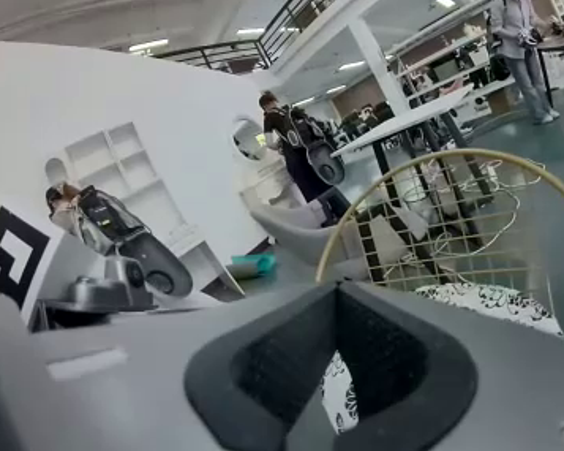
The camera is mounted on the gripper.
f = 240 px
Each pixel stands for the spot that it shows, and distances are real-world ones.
Query: I'd like to know the distance between the spot at pixel 261,187 and the spot at pixel 226,265.
Result: 0.86 m
Query: Tell me: the spot at pixel 405,106 or the spot at pixel 264,102, which is nearer the camera?
Result: the spot at pixel 264,102
Query: How far is the spot at pixel 526,75 from where the picture was taken?
Result: 1.14 m
Query: How far away does the spot at pixel 168,190 sit from the point where this was shot?
Result: 2.19 m
Query: Let me know the depth of the spot at pixel 261,187.
Result: 2.41 m
Query: depth of the spot at pixel 176,121
Result: 2.31 m
